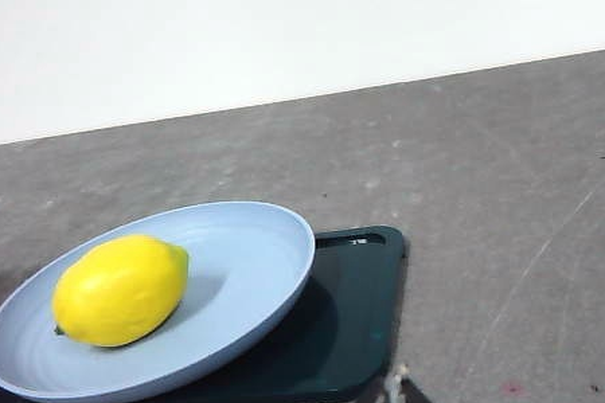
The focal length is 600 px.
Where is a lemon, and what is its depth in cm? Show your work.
Pixel: (118, 292)
Opposite edges: (68, 335), (174, 245)
Size in pixels = sqrt((174 - 68)^2 + (335 - 245)^2) = 139 px
True size: about 7.5 cm
Depth = focal length * true size / size in pixels = 600 * 7.5 / 139 = 32.4 cm
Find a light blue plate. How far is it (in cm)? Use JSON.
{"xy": [250, 250], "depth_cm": 41.6}
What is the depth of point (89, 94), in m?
0.77
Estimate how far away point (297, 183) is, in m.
0.54
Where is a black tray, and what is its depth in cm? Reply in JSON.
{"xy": [331, 344], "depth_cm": 33.7}
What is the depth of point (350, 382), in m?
0.31
